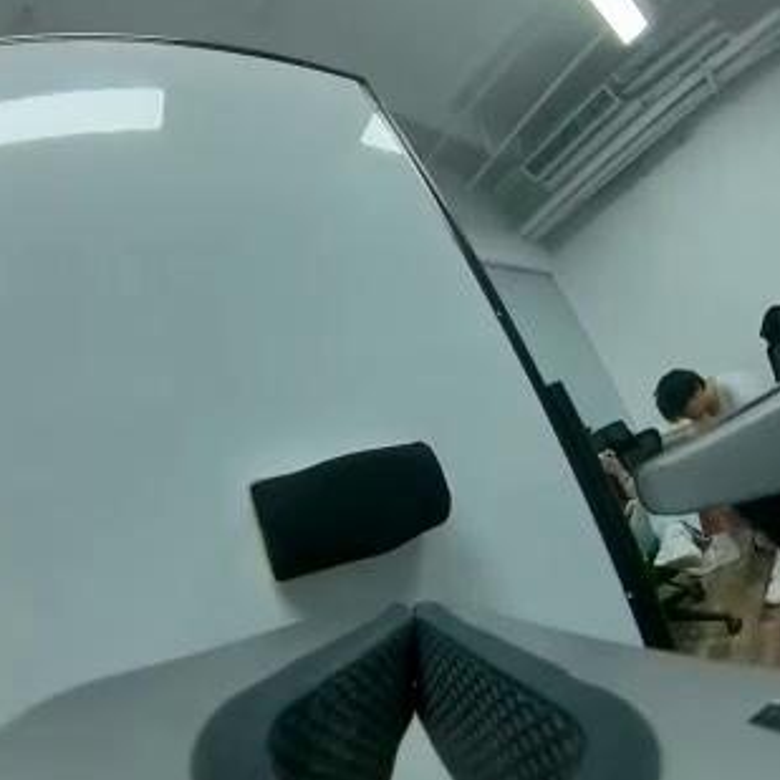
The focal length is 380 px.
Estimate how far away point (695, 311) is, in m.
2.592
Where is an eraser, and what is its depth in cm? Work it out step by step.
Location: (349, 508)
Edge pixels: (340, 458), (367, 556)
Span in pixels = √((367 − 340)² + (556 − 458)²) = 102 px
Physical span ≈ 5.2 cm
Depth = focal length × physical span / span in pixels = 380 × 5.2 / 102 = 19.4 cm
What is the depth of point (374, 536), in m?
0.190
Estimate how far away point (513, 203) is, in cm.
335.0
